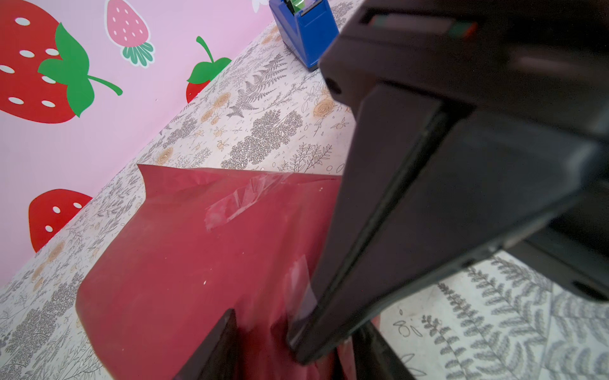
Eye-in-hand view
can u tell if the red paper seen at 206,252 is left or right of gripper Left.
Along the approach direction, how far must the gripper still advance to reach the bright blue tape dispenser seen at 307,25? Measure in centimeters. Roughly 29.1 centimeters.
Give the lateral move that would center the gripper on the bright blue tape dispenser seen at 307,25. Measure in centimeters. Right 2.1 centimeters.
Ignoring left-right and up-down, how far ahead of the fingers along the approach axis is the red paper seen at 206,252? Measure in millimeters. Roughly 38 millimeters.
